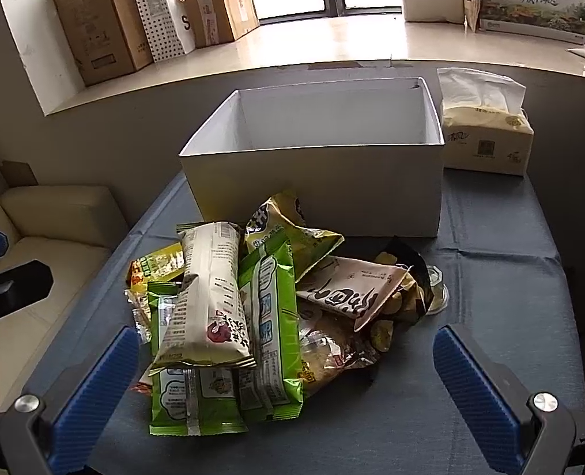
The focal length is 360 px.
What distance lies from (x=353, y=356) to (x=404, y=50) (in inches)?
20.45

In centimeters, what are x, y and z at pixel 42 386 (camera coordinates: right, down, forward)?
(-29.0, 17.8, 31.2)

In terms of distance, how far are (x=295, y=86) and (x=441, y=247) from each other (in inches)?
12.36

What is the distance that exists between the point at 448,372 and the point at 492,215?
0.361m

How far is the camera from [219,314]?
25.5 centimetres

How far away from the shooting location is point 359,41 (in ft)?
2.055

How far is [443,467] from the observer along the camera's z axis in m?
0.210

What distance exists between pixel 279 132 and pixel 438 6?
572mm

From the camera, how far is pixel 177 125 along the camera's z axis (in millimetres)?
703

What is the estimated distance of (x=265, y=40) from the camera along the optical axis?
771 millimetres

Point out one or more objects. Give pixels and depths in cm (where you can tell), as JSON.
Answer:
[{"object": "tissue box", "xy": [486, 139], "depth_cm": 41.7}, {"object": "dark bag", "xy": [412, 265]}]

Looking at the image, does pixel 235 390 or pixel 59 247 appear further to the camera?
pixel 59 247

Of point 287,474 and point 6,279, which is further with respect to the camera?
point 287,474

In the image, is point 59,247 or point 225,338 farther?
point 59,247

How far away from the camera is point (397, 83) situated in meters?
0.460

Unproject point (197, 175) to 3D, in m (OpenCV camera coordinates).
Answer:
(-0.108, -0.071, 0.393)

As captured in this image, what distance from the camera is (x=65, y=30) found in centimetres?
76.6

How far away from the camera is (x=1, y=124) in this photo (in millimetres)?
863
